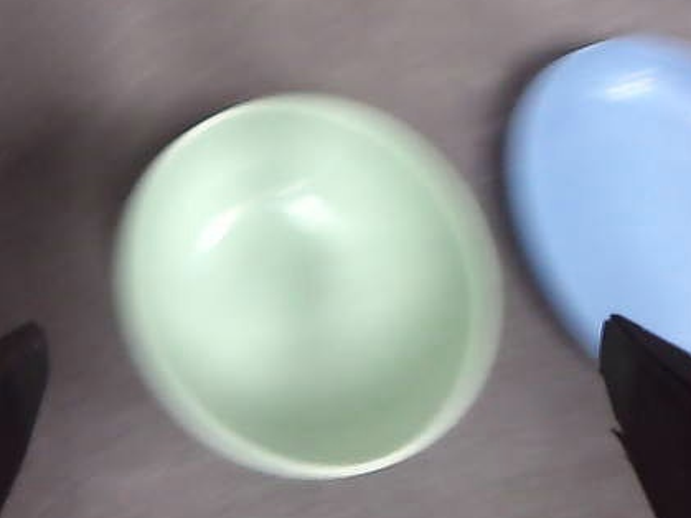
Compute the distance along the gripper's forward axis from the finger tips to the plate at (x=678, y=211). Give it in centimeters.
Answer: 26.0
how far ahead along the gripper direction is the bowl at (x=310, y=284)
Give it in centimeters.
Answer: 17.7
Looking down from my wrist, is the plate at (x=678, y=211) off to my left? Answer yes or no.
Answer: no
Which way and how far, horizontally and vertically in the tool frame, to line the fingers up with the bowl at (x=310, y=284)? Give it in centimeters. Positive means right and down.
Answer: (-0.8, 9.1)
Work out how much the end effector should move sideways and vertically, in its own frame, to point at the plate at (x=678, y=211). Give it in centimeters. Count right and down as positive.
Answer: (18.6, 9.4)
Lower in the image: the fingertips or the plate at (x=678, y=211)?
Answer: the fingertips
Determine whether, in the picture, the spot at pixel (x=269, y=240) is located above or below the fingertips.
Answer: above
